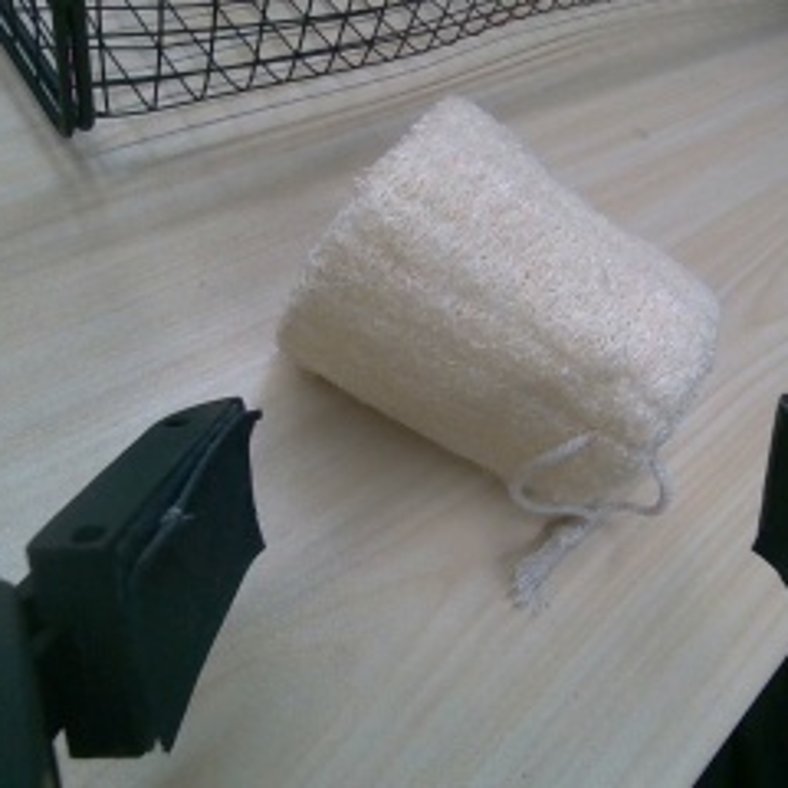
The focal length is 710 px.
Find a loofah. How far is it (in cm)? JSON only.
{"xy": [484, 313], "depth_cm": 12.6}
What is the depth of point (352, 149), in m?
0.207
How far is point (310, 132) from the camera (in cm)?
20.3
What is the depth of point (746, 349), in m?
0.228
